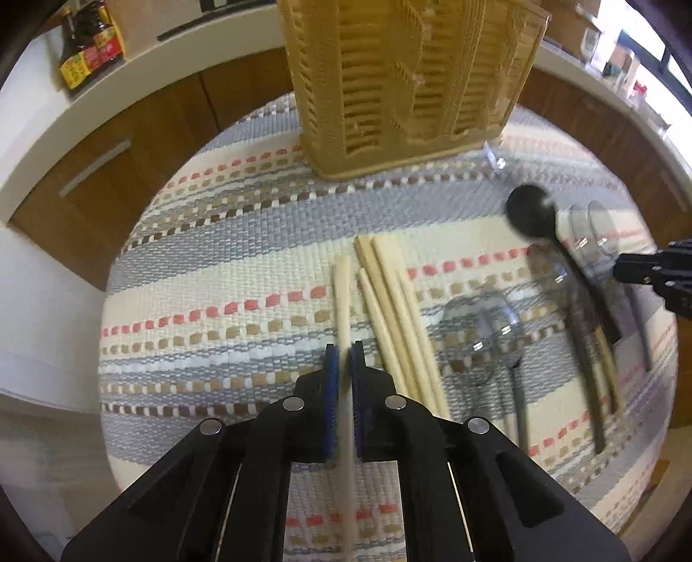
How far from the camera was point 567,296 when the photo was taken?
13.7cm

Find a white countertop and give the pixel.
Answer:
(181, 52)

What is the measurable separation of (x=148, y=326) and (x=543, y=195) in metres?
0.28

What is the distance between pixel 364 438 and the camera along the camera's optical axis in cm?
7.0

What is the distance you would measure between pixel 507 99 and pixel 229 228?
23.5 cm

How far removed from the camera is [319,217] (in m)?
0.16

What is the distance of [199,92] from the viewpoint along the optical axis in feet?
0.64

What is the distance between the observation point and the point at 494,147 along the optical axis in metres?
0.19

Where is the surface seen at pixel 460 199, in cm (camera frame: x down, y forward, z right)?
(-6.1, 16.7, 8.0)

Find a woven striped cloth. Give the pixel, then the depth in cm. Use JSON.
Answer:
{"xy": [259, 241], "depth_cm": 15.7}

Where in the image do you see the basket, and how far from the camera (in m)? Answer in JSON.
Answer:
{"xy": [406, 82], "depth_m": 0.113}

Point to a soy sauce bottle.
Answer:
[88, 39]

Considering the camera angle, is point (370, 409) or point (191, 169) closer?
point (370, 409)

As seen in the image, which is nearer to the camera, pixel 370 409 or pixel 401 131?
pixel 370 409

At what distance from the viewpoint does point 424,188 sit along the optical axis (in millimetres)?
170

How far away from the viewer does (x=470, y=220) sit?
16.0cm

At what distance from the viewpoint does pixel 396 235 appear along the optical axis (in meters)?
0.16

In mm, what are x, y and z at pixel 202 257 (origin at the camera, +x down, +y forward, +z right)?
(-18, 154, -93)

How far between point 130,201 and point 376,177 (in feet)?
1.11

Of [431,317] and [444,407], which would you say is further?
[431,317]

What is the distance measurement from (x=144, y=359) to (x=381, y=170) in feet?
0.67
